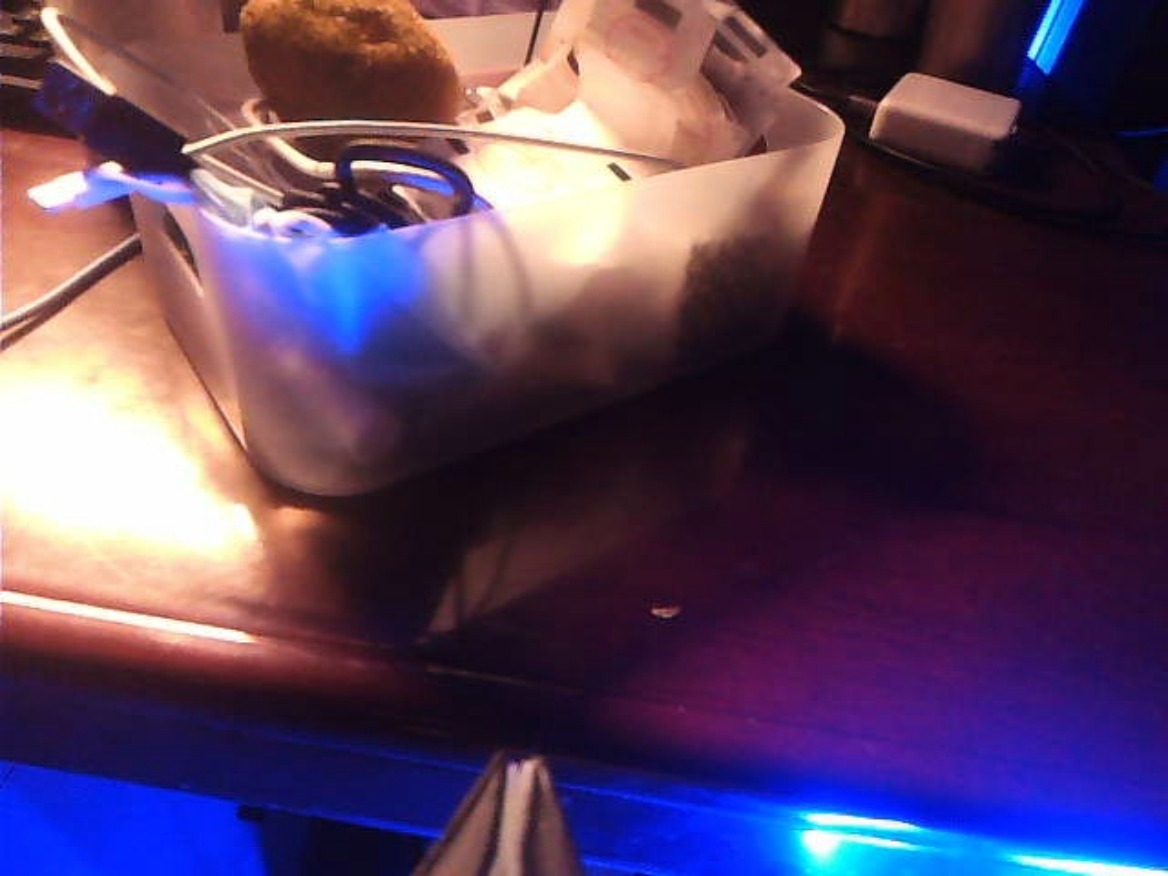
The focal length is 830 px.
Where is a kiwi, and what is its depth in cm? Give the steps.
Pixel: (351, 55)
Opposite edges: (247, 62), (453, 62)
Size in the image = 453 − 247 = 206 px
Physical size ≈ 6.3 cm
Depth = focal length × physical size ÷ size in the image = 830 × 6.3 ÷ 206 = 25.4 cm
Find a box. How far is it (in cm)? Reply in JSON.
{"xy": [548, 309], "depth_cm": 24.5}
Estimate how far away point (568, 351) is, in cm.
26.2
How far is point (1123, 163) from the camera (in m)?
0.535
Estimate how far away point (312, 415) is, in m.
0.225
